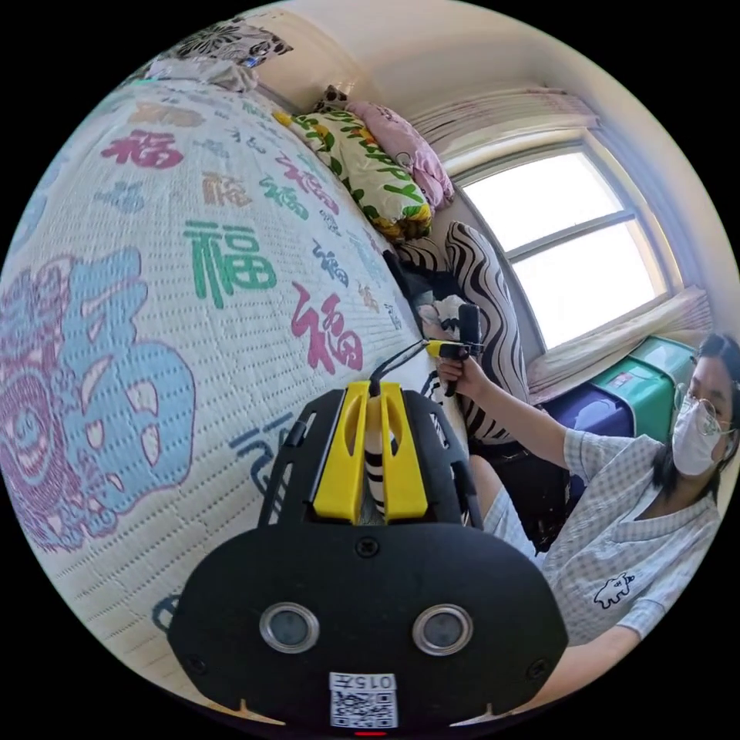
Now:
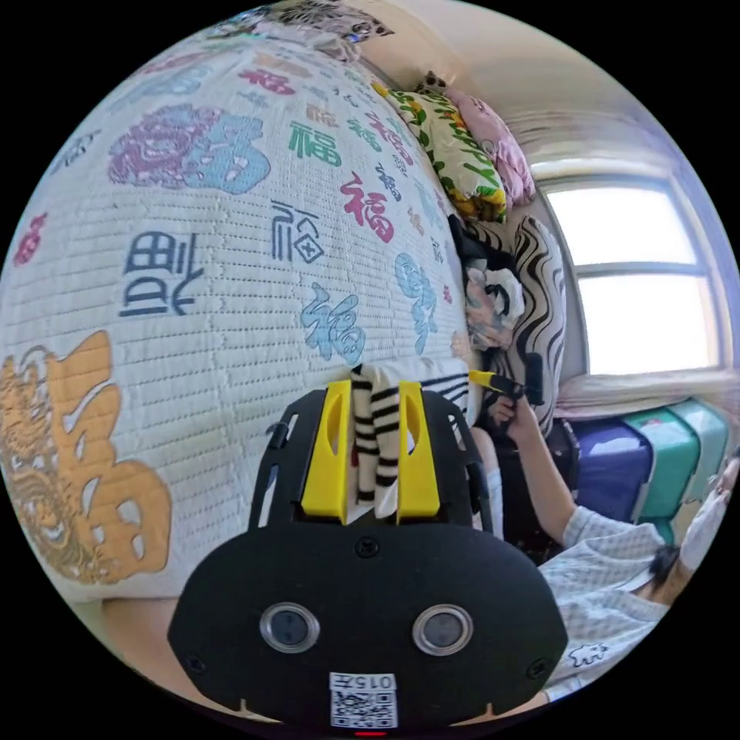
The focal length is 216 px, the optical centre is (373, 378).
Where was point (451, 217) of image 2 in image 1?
[386, 254]
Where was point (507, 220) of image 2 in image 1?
[433, 230]
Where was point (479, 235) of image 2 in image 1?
[413, 258]
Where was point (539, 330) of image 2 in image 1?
[500, 345]
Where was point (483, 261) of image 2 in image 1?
[429, 293]
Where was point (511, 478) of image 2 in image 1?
[512, 481]
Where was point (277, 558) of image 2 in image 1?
on the gripper
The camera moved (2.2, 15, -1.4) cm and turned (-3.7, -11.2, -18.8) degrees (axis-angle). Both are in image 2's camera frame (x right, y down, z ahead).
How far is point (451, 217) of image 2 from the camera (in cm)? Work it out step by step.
Same point in image 1: (386, 254)
Lens distortion: too large to triangulate
Estimated depth ~ 53.0 cm
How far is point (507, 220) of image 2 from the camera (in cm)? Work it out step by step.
Same point in image 1: (433, 230)
Lens distortion: too large to triangulate
Estimated depth ~ 76.2 cm
